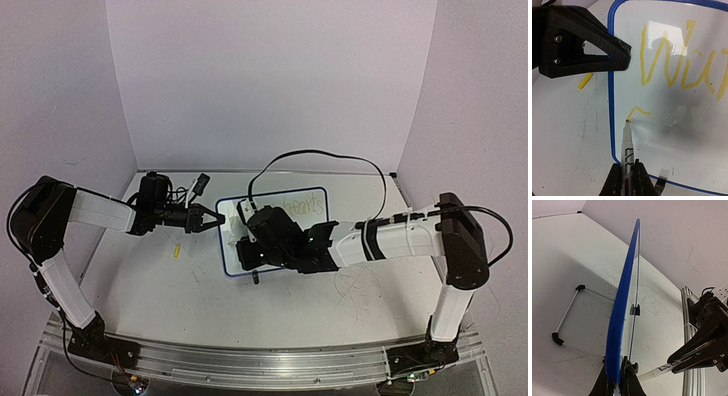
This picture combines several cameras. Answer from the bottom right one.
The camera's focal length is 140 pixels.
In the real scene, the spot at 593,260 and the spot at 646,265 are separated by thirty-one centimetres, point to point.
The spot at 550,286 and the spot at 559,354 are fifteen centimetres apart.
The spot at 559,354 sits twenty centimetres from the camera.
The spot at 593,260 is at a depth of forty-two centimetres.
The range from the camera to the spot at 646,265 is sixty-six centimetres.
